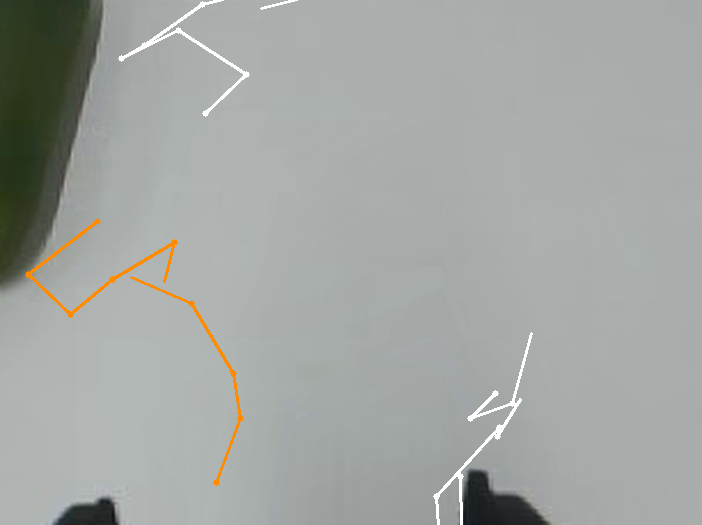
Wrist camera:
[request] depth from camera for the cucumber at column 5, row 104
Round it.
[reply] That's 0.41m.
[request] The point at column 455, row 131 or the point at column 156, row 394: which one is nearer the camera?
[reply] That's the point at column 156, row 394.
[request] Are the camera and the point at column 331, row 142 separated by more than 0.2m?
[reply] Yes
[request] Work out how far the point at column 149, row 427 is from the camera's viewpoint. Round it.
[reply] It's roughly 0.37m from the lens.
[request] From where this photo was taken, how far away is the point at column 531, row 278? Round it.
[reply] I'd say 0.41m.
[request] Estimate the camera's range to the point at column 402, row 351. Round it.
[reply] It's 0.39m away.
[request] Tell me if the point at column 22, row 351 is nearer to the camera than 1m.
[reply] Yes
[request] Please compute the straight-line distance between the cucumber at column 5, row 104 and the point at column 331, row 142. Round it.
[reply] Close to 0.13m.
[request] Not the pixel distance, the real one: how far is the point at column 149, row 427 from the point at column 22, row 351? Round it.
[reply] Somewhere around 0.06m.
